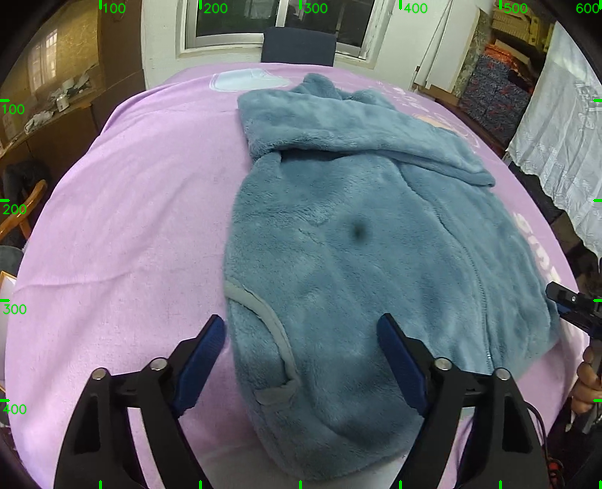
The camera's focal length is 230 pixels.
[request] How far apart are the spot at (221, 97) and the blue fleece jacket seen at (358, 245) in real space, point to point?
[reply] Roughly 319 millimeters
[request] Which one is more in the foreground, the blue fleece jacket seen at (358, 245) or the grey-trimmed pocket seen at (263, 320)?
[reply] The grey-trimmed pocket
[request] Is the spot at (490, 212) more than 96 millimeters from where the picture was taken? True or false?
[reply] True
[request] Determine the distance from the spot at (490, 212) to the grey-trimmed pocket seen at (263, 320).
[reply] Roughly 275 millimeters
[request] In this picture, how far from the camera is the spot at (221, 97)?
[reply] Roughly 281 millimeters
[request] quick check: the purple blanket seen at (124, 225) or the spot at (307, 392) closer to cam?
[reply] The spot at (307, 392)
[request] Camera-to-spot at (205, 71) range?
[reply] Roughly 385 millimeters
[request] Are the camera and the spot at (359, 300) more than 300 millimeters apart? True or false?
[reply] False
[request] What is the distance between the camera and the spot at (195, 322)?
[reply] Roughly 113 millimeters
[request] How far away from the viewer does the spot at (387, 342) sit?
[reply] Roughly 97 millimeters
